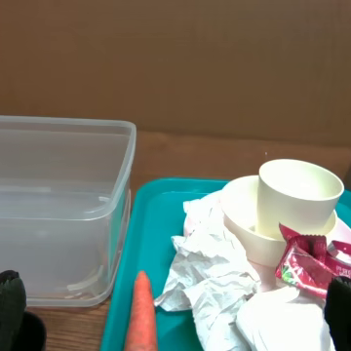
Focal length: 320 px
Query: Give the along-axis distance from the fingertip plane to the teal tray at pixel column 147, row 234.
Result: 8.7 in.
Query: Checking alignment with the teal tray at pixel column 147, row 234: does the arm go left or right?
Result: Left.
